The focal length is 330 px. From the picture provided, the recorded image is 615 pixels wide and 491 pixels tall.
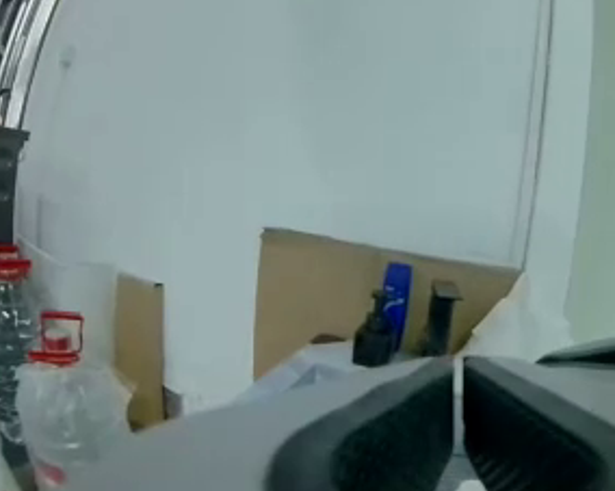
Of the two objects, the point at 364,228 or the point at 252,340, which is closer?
the point at 364,228

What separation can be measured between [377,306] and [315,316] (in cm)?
21.2

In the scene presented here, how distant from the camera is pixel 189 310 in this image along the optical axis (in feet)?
3.286

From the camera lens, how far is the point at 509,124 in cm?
54.4

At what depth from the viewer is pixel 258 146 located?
2.758ft

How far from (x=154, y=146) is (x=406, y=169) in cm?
79.1

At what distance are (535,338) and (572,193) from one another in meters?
0.300

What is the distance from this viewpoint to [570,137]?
46.3cm

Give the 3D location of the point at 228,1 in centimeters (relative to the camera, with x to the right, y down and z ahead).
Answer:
(-29.8, -70.7, 88.8)

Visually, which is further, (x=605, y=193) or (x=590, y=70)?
(x=605, y=193)

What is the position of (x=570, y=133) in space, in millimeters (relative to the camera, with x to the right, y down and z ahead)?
(493, -217, 462)

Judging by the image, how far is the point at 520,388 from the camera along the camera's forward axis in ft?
0.239

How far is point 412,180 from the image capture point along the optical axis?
2.159ft

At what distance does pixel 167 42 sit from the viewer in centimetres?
101.5

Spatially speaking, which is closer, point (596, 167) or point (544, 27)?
point (544, 27)

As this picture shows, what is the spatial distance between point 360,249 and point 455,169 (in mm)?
265

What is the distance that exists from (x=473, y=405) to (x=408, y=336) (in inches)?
23.65

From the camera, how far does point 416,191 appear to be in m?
0.656

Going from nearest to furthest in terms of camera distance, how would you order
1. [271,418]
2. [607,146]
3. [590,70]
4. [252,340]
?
1. [271,418]
2. [590,70]
3. [607,146]
4. [252,340]

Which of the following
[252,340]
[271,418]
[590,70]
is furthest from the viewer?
[252,340]

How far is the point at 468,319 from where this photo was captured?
593 mm

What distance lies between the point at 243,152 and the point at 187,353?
1.982 ft

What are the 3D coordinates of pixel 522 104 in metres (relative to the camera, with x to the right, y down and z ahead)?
(0.424, -0.293, 0.526)
